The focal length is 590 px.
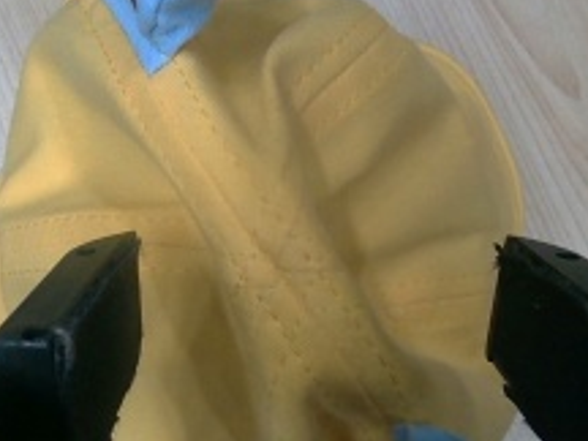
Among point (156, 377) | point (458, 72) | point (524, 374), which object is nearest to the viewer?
point (524, 374)

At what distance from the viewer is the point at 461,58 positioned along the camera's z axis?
0.247 meters

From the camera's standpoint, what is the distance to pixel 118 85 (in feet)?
0.339

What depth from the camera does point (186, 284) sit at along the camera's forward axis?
11.8 cm

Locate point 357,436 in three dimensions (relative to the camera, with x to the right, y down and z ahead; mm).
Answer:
(10, 35, 95)

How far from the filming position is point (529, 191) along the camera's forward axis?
0.811 feet

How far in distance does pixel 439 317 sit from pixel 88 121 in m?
0.094

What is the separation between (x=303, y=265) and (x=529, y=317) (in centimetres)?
3.5

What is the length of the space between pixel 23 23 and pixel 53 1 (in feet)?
0.046

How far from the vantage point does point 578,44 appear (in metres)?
0.255

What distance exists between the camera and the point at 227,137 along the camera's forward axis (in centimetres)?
9.6

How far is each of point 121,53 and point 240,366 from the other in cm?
6.1

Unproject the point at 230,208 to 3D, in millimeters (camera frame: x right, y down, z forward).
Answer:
(-10, -2, 93)

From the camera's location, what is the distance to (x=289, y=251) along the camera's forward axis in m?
0.092

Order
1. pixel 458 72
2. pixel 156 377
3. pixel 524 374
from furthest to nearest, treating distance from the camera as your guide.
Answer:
1. pixel 458 72
2. pixel 156 377
3. pixel 524 374

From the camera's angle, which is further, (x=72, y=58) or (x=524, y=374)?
(x=72, y=58)

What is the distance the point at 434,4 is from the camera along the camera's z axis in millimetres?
247

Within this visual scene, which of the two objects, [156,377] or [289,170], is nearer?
[289,170]

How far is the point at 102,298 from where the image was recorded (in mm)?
79

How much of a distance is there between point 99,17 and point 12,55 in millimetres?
125

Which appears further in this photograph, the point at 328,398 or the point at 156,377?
the point at 156,377

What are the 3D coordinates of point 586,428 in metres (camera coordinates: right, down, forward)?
(0.038, 0.027, 0.077)

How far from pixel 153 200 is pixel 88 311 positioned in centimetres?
4.3
